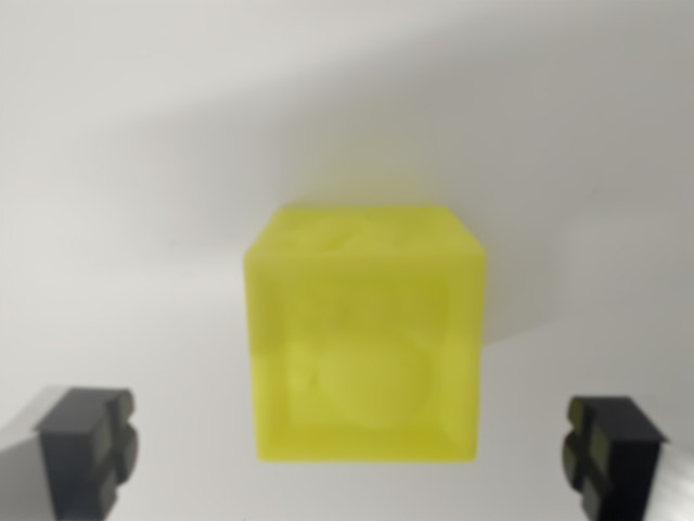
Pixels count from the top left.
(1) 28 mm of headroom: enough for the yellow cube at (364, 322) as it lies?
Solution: no
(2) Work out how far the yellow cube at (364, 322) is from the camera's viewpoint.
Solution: approx. 128 mm
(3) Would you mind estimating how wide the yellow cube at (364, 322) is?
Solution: approx. 54 mm
